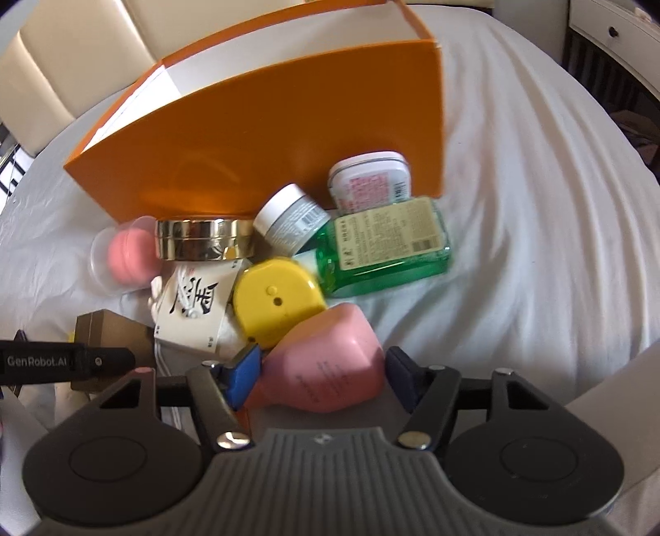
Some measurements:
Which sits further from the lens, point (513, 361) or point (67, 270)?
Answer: point (67, 270)
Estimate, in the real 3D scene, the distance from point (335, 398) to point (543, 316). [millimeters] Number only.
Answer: 127
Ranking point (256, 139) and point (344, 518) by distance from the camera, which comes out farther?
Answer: point (256, 139)
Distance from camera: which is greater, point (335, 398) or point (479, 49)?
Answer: point (479, 49)
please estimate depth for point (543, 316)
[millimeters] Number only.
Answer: 147
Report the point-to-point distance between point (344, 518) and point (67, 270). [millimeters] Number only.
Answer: 418
